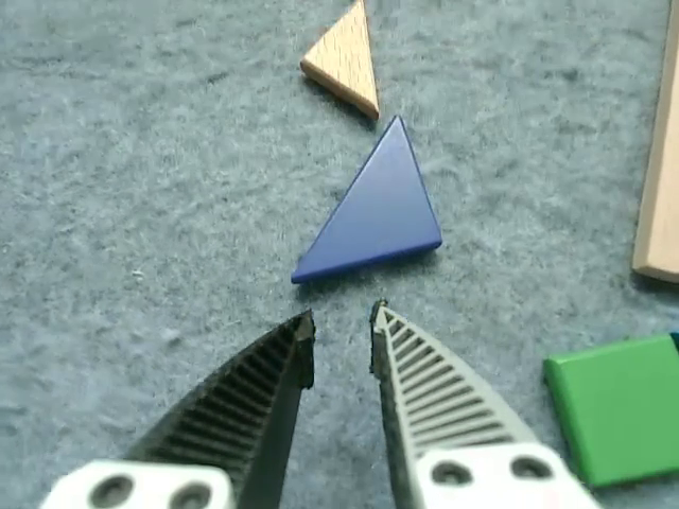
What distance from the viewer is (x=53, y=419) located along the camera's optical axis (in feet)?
0.477

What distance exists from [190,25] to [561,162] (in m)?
0.140

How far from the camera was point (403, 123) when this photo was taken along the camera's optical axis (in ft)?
0.514

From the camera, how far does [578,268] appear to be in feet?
0.484

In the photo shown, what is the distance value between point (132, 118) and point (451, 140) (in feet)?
0.366

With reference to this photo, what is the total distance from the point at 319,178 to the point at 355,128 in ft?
0.071

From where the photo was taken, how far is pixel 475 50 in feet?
0.554

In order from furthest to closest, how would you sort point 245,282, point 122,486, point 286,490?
point 245,282
point 286,490
point 122,486

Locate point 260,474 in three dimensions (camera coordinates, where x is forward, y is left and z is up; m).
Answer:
(0.084, 0.014, -0.039)

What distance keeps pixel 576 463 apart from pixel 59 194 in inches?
7.09

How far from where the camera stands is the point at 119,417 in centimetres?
14.4

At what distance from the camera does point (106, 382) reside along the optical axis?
0.147 meters

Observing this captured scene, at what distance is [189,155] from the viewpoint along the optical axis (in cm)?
16.5

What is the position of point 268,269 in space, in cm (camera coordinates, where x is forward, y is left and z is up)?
(15.3, 2.2, -0.5)

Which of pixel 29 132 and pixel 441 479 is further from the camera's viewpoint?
pixel 29 132

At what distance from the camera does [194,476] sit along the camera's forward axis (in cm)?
7.3

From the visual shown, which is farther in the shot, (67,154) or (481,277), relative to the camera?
(67,154)
